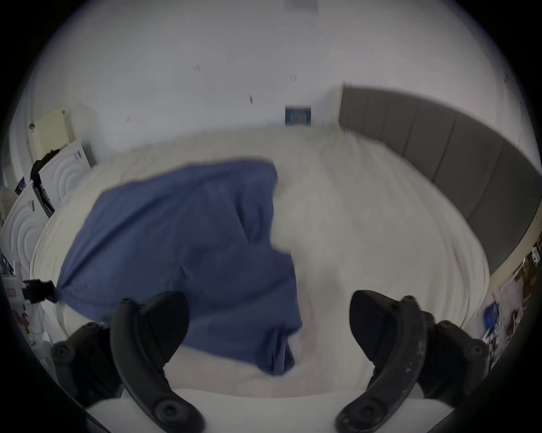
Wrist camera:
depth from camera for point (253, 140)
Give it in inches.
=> Approximately 24.7 in.
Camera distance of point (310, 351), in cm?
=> Approximately 13.9 cm.
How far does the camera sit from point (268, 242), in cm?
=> Approximately 24.4 cm.
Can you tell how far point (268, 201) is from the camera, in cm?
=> Approximately 30.5 cm.
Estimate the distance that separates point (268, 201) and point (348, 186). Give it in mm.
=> Approximately 204 mm.
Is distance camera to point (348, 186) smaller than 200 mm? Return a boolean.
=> False
